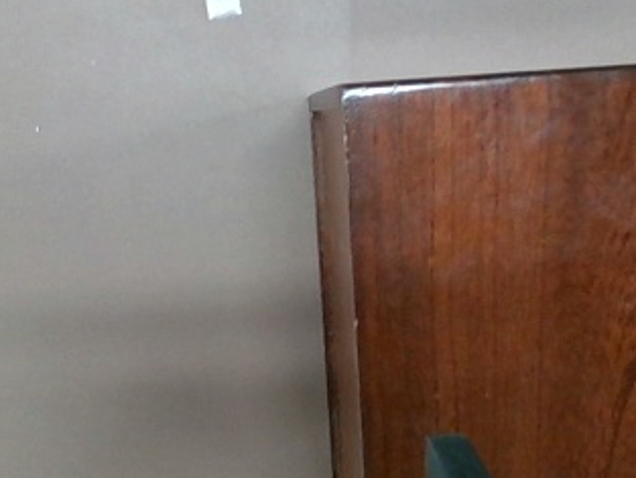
does the surface at (187, 255) sit further than 880 millimeters away from the lens
True or false?
false
Distance of the surface at (496, 198) from the lens (millimeters)? No need to be exact.
376 millimeters
The box @ (606, 332) is how far from the camera (millimeters)? No need to be exact.
392 millimeters
For this image, determine the depth of the surface at (563, 466). In millimeters, please. No need to be exact.
399 millimeters
